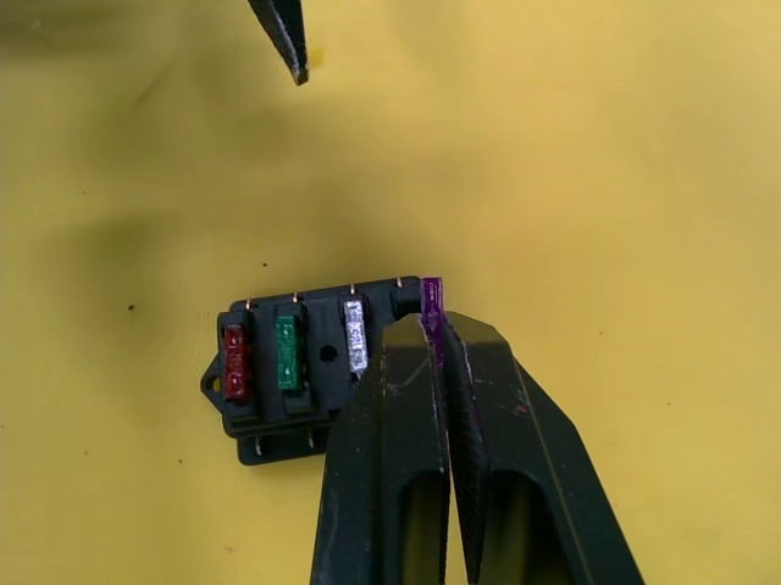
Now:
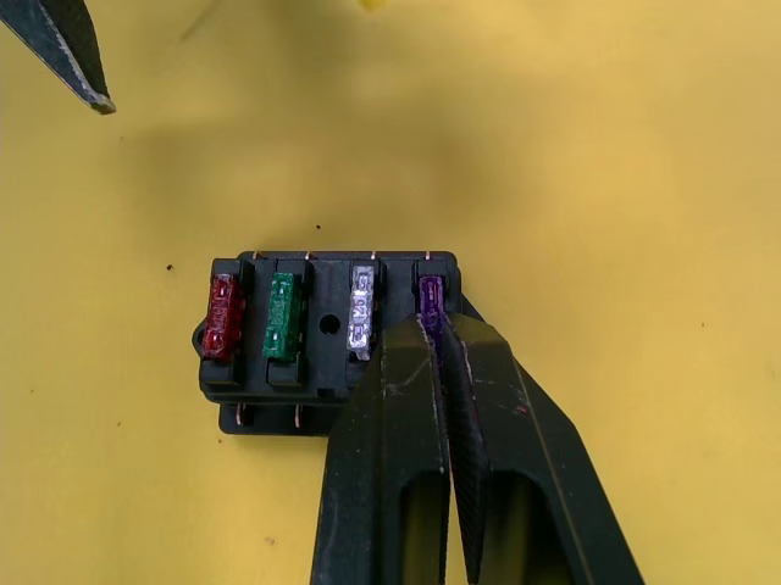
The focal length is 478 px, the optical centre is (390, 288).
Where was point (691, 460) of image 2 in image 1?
[605, 468]
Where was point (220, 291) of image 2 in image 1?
moved
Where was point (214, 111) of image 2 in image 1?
[163, 173]
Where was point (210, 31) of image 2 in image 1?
[158, 98]
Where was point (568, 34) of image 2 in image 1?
[484, 90]
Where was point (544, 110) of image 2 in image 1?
[465, 160]
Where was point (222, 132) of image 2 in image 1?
[172, 192]
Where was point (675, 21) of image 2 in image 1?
[577, 76]
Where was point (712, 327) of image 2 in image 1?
[618, 347]
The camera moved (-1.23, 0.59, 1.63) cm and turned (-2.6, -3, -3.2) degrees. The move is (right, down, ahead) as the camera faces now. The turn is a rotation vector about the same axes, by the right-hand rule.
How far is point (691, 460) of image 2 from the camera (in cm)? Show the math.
In image 1: (605, 468)
Lens distortion: small
Without the rotation = (605, 468) rotated by (2.6, 3, 3.2) degrees = (622, 460)
Parallax in x = 622 - 691 = -69 px
Pixels from centre = 622 - 390 = 232 px
Depth = (focal length * move right - pixels from centre * move ahead) / parallax = (478 * (-1.23) - 232 * 1.63) / (-69) = (-587.94 - 378.16) / (-69) = -966.1 / (-69) = 14.0 cm
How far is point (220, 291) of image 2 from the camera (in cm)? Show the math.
In image 1: it moved, so can't triangulate
Depth by eye ≈ 12.5 cm
